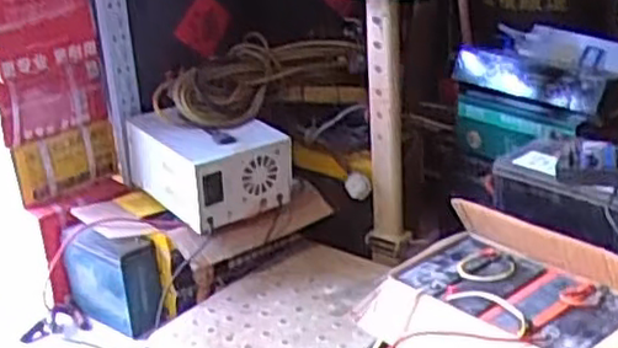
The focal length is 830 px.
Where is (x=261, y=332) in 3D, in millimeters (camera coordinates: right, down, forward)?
(-74, 247, 1289)

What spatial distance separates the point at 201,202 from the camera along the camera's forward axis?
136.5 cm

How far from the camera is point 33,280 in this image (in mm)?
1489

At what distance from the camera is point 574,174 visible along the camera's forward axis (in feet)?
3.921

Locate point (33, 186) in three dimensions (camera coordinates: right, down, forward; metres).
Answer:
(-0.483, 0.022, 1.467)

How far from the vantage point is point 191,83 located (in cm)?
144.1

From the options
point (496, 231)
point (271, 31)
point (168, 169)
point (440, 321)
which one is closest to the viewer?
point (440, 321)

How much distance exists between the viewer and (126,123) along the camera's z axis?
1.467 m

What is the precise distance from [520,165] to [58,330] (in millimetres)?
843

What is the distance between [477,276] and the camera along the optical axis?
123.3cm

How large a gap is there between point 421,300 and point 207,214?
0.400 metres

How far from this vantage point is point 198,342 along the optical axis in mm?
1272

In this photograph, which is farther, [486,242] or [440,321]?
[486,242]

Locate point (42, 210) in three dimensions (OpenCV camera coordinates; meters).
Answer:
(-0.471, 0.065, 1.475)

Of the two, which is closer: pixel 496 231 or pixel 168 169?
pixel 496 231

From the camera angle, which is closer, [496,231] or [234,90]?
[496,231]

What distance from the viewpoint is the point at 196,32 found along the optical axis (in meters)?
1.524

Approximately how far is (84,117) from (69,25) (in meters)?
0.208

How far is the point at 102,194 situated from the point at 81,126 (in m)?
0.128

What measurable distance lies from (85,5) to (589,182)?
83.7cm

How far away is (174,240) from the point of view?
4.557 ft

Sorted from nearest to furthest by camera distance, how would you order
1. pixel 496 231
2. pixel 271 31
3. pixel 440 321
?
pixel 440 321 < pixel 496 231 < pixel 271 31

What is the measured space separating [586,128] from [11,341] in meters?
1.078
